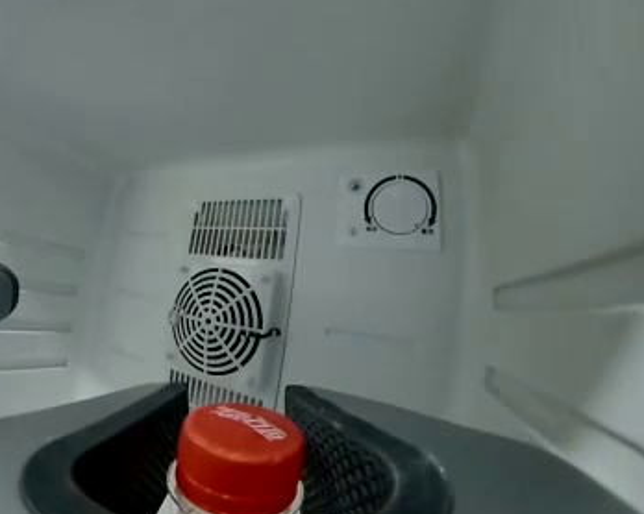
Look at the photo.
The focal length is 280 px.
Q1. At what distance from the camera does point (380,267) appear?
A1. 19.3 cm.

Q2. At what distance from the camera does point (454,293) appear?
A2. 18.0 cm.

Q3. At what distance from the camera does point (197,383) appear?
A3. 19.8 cm.

